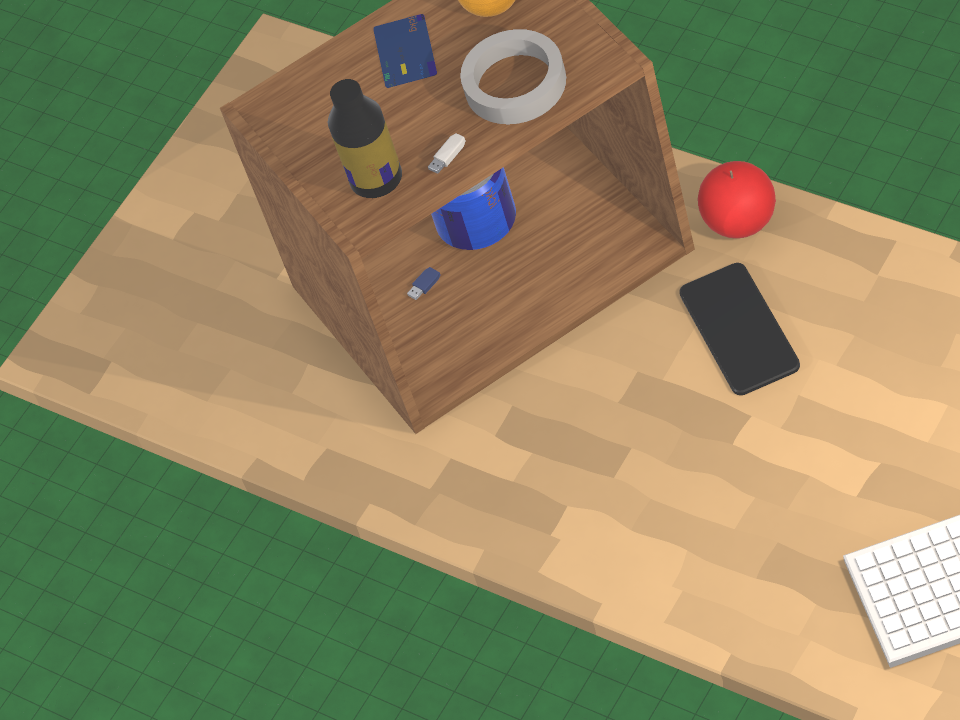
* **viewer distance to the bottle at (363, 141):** 2.9 meters
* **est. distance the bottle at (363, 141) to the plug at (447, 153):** 0.1 meters
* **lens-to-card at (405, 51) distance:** 3.1 meters
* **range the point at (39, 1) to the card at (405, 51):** 2.0 meters
